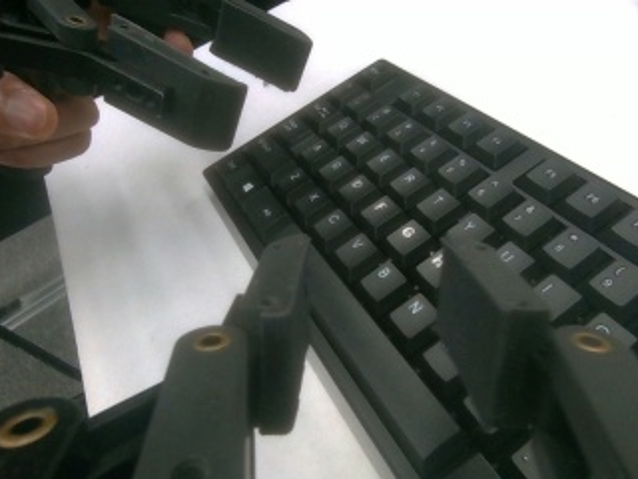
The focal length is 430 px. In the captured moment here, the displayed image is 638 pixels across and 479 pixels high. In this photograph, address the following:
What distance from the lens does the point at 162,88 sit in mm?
122

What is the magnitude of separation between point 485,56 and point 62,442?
288 mm

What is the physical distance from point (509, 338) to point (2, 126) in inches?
7.49

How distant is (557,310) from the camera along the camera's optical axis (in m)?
0.14

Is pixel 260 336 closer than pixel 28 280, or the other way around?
pixel 260 336

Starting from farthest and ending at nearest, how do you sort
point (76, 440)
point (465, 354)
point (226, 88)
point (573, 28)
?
point (573, 28)
point (226, 88)
point (465, 354)
point (76, 440)

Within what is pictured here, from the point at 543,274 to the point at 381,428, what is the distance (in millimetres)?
75

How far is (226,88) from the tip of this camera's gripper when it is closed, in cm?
6.0

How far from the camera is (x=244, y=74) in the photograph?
33.3cm

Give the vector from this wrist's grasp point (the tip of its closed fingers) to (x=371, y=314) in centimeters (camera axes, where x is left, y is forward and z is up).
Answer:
(-0.6, 4.9, -2.1)

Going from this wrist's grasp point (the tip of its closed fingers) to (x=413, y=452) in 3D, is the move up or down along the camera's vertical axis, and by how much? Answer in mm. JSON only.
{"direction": "down", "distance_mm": 56}

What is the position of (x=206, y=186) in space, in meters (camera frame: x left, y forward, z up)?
(0.067, 0.261, 0.031)

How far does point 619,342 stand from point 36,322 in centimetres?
133.6

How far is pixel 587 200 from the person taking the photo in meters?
0.15

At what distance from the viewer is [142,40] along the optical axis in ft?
0.41

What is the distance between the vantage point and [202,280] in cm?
21.6

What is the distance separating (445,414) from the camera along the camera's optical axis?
12.8 cm

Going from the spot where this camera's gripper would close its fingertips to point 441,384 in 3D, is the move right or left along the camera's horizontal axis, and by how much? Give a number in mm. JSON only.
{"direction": "right", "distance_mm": 25}

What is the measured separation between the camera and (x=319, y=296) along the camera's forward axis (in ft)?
0.56

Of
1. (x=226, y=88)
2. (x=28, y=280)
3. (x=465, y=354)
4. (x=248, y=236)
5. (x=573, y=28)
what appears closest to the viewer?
(x=465, y=354)

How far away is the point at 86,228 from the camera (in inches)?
10.56

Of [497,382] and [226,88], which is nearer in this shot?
[497,382]

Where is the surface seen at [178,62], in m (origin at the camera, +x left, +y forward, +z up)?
(0.036, 0.112, 0.045)

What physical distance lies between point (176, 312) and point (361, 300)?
0.309ft

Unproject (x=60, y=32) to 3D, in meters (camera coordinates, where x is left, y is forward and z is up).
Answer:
(0.075, 0.129, 0.060)

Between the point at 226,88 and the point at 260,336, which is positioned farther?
the point at 226,88

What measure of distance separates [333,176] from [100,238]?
0.15 m
